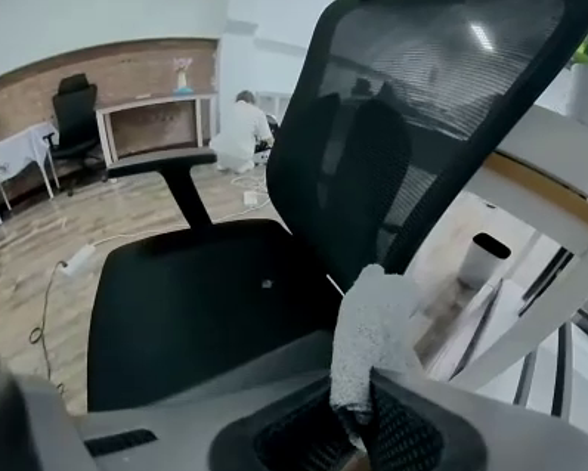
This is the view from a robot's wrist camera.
The point at column 483, row 207 — depth? -> 1941 millimetres
Please tell me the depth of the cloth at column 371, row 329 as seen from the camera. -> 99 millimetres
What is the true 3D distance from the point at column 342, row 366 to the cloth at column 371, row 329? -> 24 millimetres
